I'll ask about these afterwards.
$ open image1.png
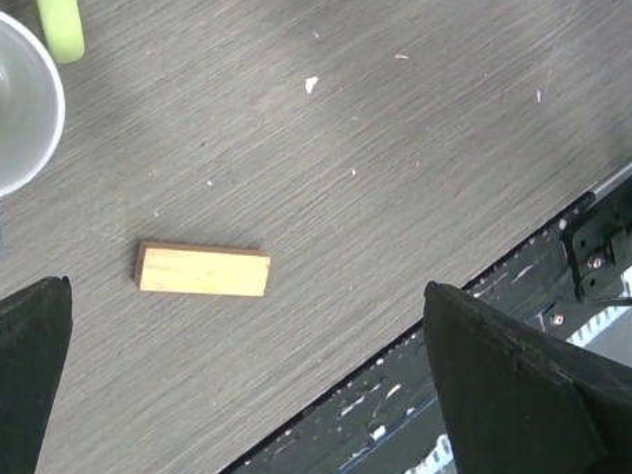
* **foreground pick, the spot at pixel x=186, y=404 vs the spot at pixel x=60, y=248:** The spot at pixel x=60, y=248.
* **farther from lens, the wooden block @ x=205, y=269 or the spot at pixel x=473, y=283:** The spot at pixel x=473, y=283.
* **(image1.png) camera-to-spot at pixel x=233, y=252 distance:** 34 centimetres.
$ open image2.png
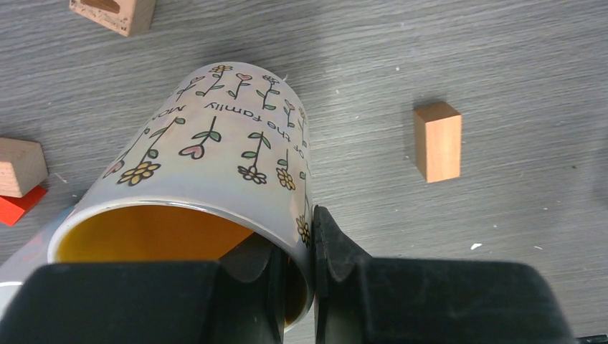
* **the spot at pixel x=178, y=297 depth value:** 3 centimetres.
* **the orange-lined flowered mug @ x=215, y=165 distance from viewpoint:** 10 centimetres.
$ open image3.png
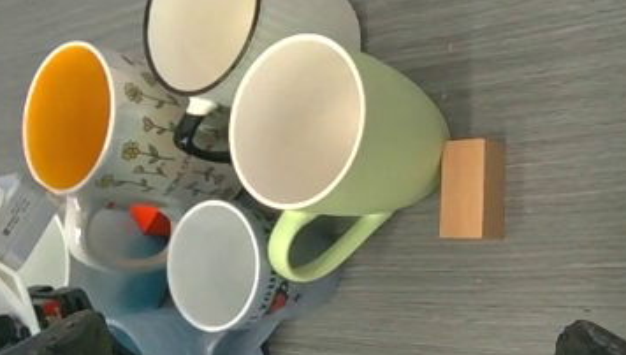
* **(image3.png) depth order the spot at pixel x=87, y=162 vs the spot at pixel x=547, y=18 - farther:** The spot at pixel x=87, y=162.
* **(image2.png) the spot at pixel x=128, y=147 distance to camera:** 11 centimetres.
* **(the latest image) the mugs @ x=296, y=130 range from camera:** 40 centimetres.
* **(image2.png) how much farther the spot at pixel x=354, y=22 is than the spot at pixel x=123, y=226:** 7 centimetres.
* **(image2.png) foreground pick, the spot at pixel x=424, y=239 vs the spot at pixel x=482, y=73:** The spot at pixel x=482, y=73.
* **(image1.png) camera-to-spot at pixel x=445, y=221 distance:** 43 centimetres.
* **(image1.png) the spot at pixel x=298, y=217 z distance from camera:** 37 centimetres.
